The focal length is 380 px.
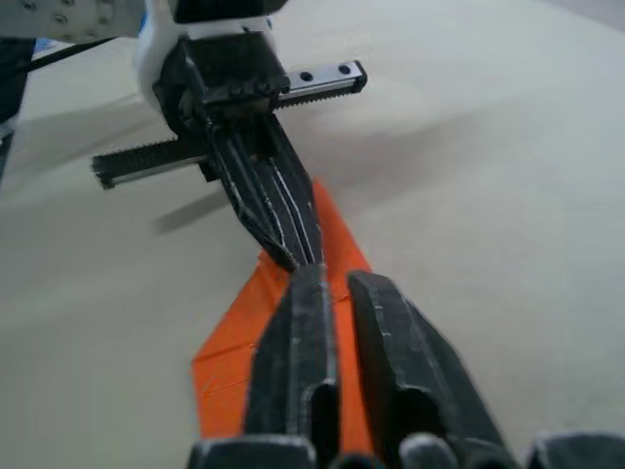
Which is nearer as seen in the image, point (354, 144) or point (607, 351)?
point (607, 351)

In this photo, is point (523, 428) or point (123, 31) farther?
point (123, 31)

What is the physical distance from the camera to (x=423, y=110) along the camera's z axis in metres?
0.199

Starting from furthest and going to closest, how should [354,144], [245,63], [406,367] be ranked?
[354,144]
[245,63]
[406,367]

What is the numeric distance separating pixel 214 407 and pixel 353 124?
147 millimetres

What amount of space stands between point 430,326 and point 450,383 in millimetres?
13

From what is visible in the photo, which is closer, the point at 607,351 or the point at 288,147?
the point at 607,351

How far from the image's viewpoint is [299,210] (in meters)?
0.145

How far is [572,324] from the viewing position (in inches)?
4.47

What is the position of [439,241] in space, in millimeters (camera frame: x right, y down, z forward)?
(46, 4, 140)

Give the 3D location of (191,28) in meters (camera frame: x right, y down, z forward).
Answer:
(-0.044, -0.073, 0.136)

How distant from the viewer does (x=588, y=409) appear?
0.099 m

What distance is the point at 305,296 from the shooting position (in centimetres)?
7.7

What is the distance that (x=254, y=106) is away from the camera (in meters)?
0.142

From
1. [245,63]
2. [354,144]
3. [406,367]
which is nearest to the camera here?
[406,367]

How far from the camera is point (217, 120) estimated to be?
140 mm

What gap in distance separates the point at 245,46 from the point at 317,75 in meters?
0.037

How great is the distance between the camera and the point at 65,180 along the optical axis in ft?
0.665

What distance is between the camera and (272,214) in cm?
14.0

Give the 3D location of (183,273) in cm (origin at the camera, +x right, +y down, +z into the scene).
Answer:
(-5.2, 1.6, 15.0)

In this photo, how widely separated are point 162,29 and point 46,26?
0.100m

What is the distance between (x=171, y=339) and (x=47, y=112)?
0.697ft

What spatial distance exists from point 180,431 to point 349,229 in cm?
9.0
